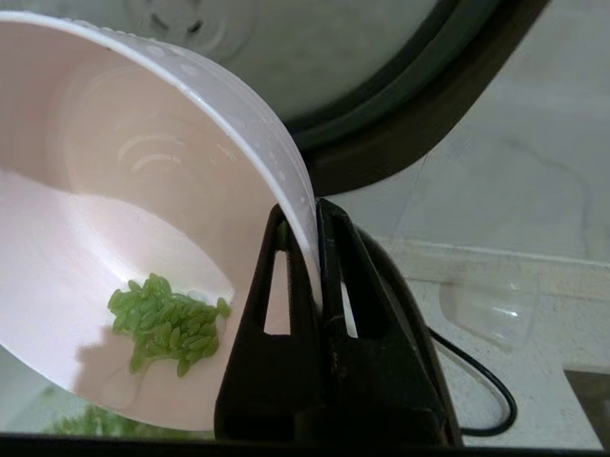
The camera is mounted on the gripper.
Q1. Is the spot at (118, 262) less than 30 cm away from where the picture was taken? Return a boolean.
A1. True

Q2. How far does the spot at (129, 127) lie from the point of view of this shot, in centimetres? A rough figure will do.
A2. 17 cm, roughly.

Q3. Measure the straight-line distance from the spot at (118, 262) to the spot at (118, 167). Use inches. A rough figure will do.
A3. Straight line: 2 in.

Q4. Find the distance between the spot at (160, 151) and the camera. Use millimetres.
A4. Its depth is about 170 mm.

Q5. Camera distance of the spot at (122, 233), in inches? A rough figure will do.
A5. Roughly 7 in from the viewpoint.

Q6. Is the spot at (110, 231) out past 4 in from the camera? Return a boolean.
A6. True

